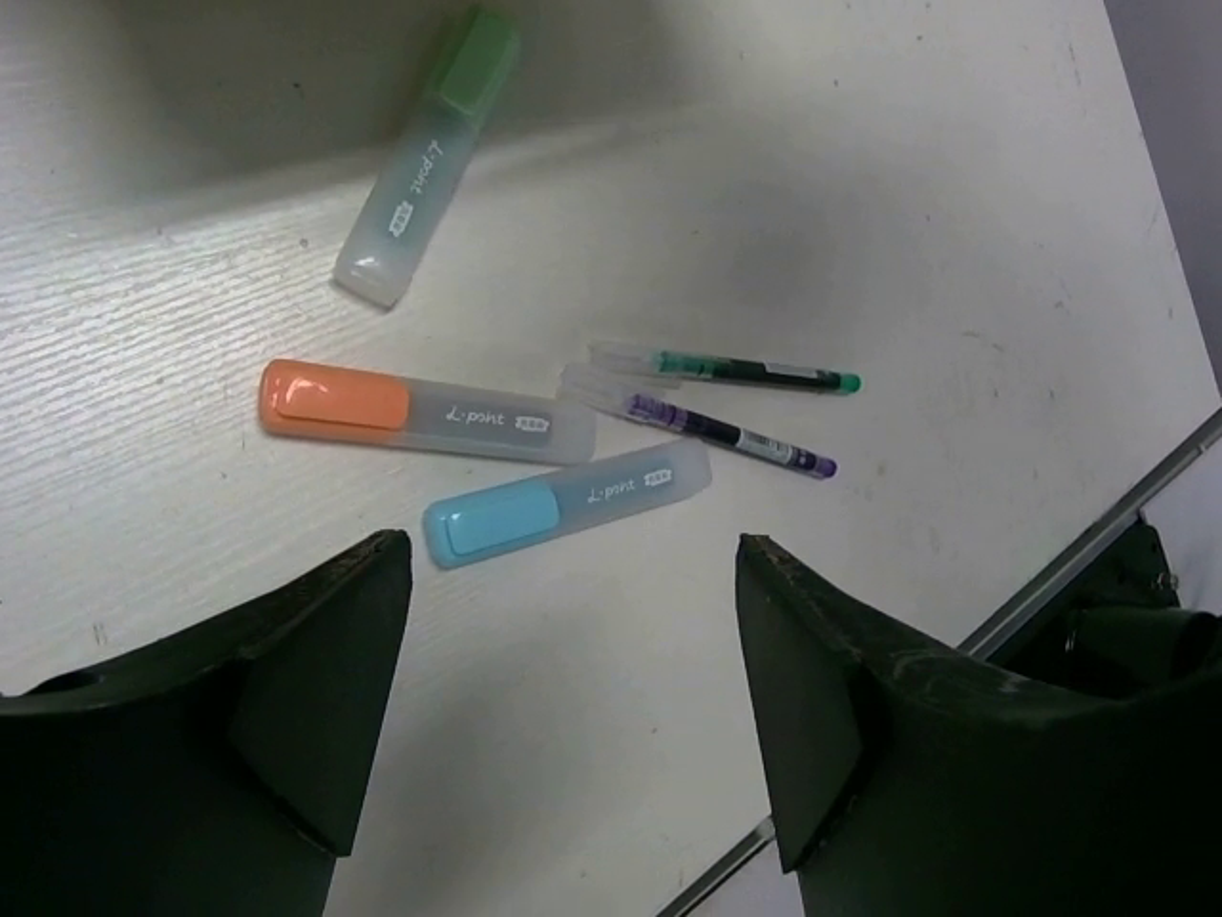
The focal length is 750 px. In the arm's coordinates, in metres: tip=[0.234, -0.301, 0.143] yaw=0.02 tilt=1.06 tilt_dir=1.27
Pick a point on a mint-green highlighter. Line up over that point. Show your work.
Mint-green highlighter: at (409, 199)
Spot straight below the gripper: (403, 544)
Offset right in the image ~ -0.005 m
Offset up in the image ~ 0.118 m
Image right, in the arm's axes = (cos(yaw), sin(yaw)) = (cos(0.02), sin(0.02)) = (1.000, 0.020)
Image up, in the arm's axes = (-sin(yaw), cos(yaw)) = (-0.020, 1.000)
Move = offset right * image right + offset up * image up = -0.005 * (1.000, 0.020) + 0.118 * (-0.020, 1.000) = (-0.007, 0.118) m
New position = tip + move = (0.234, -0.301) + (-0.007, 0.118) = (0.227, -0.183) m
Distance to move = sqrt((-0.007)**2 + 0.118**2) = 0.118 m
Lined up already (within 0.02 m)? 0.118 >= 0.02, so no
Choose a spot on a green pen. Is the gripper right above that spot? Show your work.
Green pen: at (617, 358)
Spot straight below the gripper: (403, 544)
Offset right in the image ~ 0.084 m
Offset up in the image ~ 0.074 m
Image right, in the arm's axes = (cos(yaw), sin(yaw)) = (cos(0.02), sin(0.02)) = (1.000, 0.020)
Image up, in the arm's axes = (-sin(yaw), cos(yaw)) = (-0.020, 1.000)
Move = offset right * image right + offset up * image up = 0.084 * (1.000, 0.020) + 0.074 * (-0.020, 1.000) = (0.083, 0.076) m
New position = tip + move = (0.234, -0.301) + (0.083, 0.076) = (0.317, -0.225) m
Distance to move = sqrt(0.083**2 + 0.076**2) = 0.113 m
Lined up (within 0.02 m)? 0.113 >= 0.02, so no
